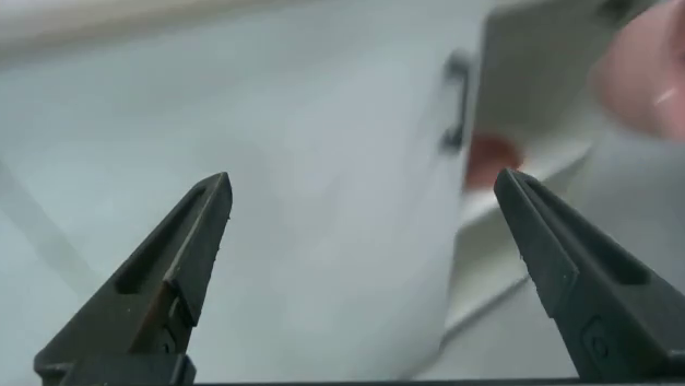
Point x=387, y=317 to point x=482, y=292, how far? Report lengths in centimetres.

36.7 cm.

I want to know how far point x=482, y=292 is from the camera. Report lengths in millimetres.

803 mm.

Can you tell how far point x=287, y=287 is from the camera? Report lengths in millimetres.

378 mm.

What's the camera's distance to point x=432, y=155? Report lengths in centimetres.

40.9 cm.

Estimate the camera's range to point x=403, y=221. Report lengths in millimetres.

438 mm.

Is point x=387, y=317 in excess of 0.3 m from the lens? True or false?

True.

